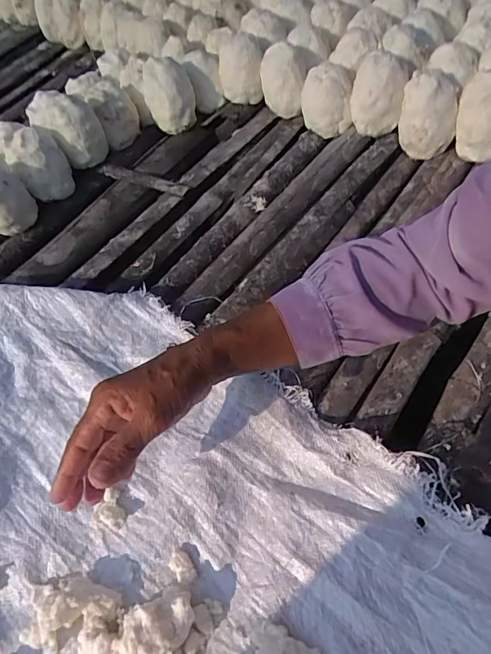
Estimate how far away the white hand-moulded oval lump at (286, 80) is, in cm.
77.1
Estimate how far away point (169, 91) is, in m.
0.755
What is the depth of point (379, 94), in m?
0.663
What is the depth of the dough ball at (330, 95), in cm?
73.5
